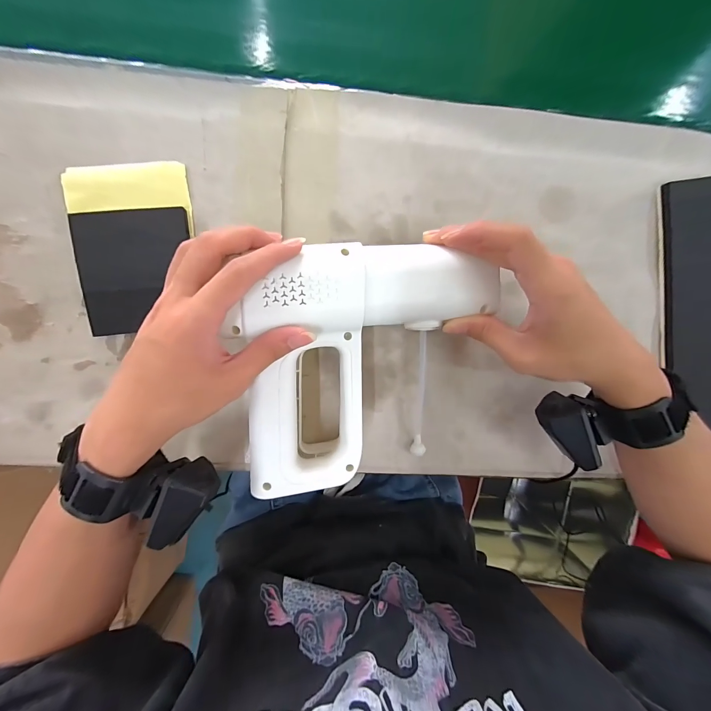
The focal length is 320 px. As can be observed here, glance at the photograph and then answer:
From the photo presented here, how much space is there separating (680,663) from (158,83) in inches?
23.43

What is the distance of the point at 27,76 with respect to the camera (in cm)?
27.0

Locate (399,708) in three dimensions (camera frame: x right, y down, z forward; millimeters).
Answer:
(31, 249, 229)

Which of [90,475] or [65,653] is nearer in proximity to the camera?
[90,475]

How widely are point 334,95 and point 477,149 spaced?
13.4cm

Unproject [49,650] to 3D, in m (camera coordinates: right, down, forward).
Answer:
(-0.215, 0.207, 0.228)

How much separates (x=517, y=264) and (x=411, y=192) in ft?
0.43

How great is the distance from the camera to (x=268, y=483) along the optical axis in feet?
0.78

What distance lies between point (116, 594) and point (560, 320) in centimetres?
40.3

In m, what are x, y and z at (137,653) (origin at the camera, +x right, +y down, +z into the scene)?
(-0.182, 0.248, 0.270)

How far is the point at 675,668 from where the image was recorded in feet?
0.74

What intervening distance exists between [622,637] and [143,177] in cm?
54.8

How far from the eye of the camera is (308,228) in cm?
28.7

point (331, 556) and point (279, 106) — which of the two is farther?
point (331, 556)

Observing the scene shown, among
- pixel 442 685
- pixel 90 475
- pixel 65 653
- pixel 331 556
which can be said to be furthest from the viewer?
pixel 331 556

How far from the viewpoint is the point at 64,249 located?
267 mm

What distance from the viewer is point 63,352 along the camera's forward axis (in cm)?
28.4

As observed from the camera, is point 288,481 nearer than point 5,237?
Yes

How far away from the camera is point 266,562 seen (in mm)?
368

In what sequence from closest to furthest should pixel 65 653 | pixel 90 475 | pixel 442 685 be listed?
1. pixel 90 475
2. pixel 65 653
3. pixel 442 685

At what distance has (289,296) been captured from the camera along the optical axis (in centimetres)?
22.0

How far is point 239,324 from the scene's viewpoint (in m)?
0.22

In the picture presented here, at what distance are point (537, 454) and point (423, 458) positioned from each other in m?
0.12
